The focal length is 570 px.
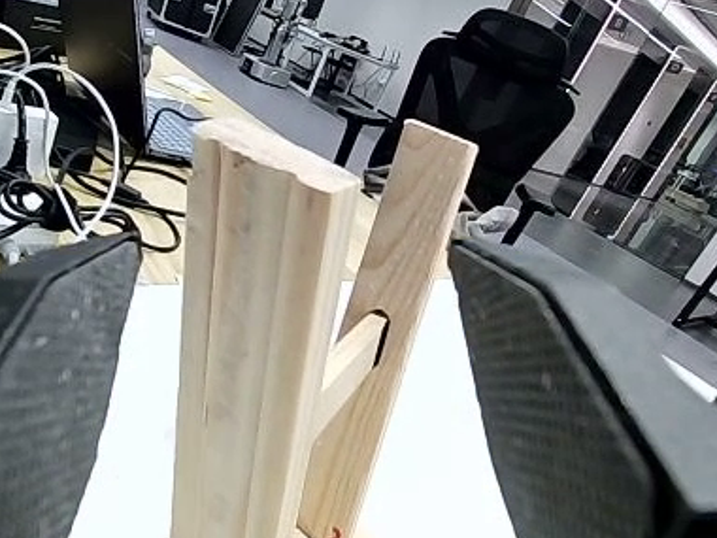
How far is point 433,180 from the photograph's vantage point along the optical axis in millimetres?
219

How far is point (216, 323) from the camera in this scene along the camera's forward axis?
11.0 centimetres

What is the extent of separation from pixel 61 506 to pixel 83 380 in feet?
0.052

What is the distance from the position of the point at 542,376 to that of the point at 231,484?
0.085 metres

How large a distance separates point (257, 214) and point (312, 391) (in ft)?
0.127

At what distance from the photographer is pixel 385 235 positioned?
22.8 cm

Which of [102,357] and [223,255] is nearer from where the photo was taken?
[102,357]

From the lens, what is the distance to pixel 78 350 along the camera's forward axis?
0.243 ft

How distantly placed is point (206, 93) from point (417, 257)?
1.205m

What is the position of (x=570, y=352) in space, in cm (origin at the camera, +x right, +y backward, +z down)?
(2.3, -6.6, 0.9)

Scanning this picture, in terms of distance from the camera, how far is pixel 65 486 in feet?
0.235

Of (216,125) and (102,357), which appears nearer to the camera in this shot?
(102,357)

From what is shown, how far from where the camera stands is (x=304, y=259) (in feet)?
0.325

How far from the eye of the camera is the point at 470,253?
9.1 centimetres

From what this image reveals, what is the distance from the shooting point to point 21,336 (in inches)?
2.41

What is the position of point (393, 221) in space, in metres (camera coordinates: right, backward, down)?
(0.013, -0.226, -0.019)

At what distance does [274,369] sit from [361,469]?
149mm

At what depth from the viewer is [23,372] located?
2.41 inches

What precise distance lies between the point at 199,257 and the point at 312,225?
26 millimetres

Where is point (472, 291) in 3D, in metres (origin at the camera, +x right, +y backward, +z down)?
(0.017, -0.090, 0.003)
